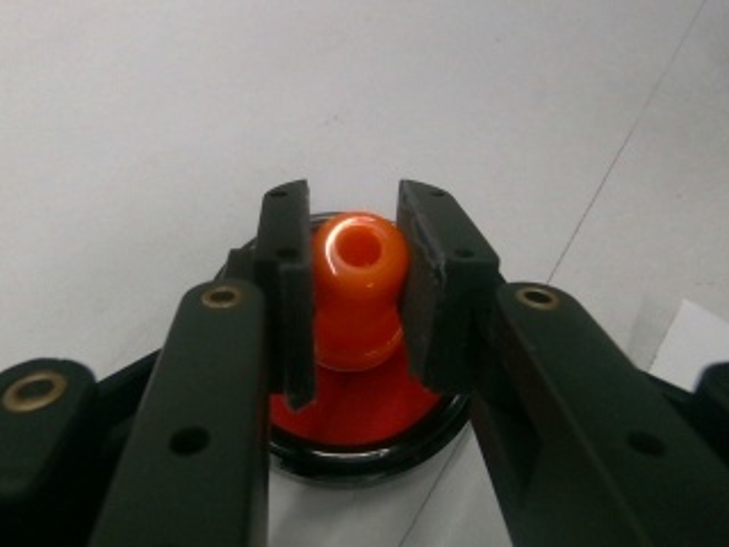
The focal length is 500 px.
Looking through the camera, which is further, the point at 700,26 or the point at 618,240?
the point at 700,26

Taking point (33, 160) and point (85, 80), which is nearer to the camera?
point (33, 160)

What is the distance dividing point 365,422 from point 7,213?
12.7 cm

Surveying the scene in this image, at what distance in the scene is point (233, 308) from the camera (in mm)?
70

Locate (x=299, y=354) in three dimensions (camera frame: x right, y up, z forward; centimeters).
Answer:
(-1.1, -1.3, 8.0)

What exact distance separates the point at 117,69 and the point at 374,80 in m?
0.099

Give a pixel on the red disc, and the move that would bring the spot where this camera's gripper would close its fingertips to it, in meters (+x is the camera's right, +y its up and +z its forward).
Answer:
(354, 413), offset (0.003, -0.035, -0.002)

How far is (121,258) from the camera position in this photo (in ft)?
0.447

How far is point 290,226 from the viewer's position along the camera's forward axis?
0.087m

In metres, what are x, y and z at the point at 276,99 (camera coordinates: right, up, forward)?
(-0.032, 0.063, 0.176)

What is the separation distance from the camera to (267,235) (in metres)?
0.084

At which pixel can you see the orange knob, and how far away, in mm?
(358, 292), 98 mm

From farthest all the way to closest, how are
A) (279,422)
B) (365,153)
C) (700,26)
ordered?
(700,26) → (365,153) → (279,422)

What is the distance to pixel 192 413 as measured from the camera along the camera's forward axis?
0.169 ft

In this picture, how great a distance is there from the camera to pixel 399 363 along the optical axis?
10.5cm

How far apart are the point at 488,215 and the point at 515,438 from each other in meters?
0.090

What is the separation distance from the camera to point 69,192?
148mm

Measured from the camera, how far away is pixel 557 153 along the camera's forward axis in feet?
0.552

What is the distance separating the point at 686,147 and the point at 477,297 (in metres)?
0.134
